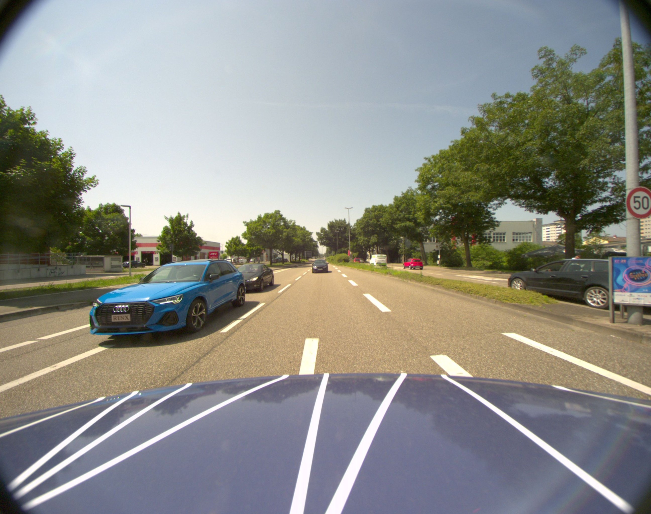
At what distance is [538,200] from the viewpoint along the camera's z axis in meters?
17.7

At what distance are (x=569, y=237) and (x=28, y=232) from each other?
3089cm

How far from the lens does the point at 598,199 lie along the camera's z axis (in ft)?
50.1

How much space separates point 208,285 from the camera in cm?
565

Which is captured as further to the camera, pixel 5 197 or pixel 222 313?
pixel 5 197

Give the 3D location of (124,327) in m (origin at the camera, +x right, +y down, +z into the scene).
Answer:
(-3.56, 1.19, 4.03)

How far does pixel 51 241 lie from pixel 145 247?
179 feet

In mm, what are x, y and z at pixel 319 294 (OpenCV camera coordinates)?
(-341, 1605, 10521)

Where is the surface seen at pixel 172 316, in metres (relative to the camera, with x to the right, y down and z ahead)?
(-2.95, 1.09, 4.37)

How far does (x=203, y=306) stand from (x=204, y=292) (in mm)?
370

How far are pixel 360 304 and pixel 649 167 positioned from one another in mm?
17046

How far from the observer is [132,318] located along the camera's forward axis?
13.5ft

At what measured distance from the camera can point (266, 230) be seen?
3984 centimetres

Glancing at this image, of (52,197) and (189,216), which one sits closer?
(52,197)

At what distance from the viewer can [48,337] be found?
5516 millimetres

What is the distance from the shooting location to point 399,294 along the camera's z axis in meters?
9.89

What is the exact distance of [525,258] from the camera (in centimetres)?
2770

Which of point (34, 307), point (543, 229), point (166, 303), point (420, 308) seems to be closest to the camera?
point (166, 303)

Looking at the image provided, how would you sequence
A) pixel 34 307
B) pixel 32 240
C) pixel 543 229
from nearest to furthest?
pixel 34 307, pixel 32 240, pixel 543 229

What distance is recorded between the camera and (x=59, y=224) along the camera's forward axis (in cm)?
1081

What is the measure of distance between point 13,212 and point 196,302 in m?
10.4

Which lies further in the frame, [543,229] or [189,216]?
[543,229]

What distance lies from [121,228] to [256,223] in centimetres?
1910
